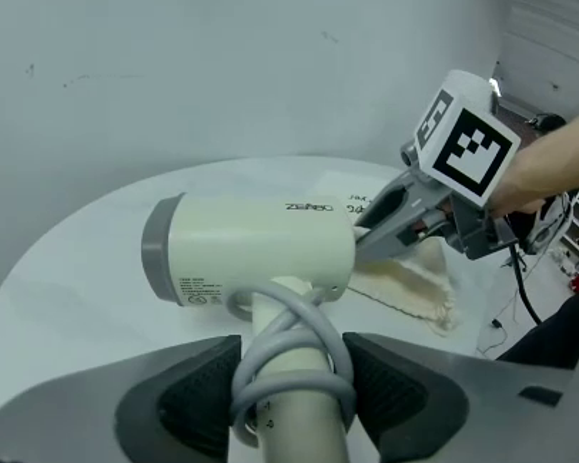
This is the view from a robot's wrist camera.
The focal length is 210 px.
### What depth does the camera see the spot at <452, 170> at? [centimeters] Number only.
14.1

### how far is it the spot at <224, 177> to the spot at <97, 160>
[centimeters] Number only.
24.0

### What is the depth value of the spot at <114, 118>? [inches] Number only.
11.2

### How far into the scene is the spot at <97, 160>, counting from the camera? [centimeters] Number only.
30.0

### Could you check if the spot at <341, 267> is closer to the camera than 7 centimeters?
No.

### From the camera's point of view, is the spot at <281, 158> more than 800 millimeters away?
No.

